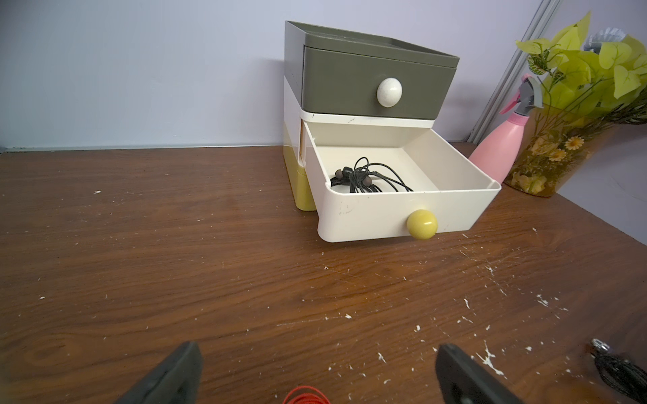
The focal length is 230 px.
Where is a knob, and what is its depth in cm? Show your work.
Pixel: (389, 90)
Endpoints: (376, 92), (401, 92)
Span in pixels = 401 - 376 = 25 px
True span ≈ 2.9 cm
Depth = focal length · true span / span in pixels = 230 · 2.9 / 25 = 26.7 cm
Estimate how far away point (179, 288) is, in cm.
25.3
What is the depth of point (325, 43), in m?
0.240
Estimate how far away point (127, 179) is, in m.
0.376
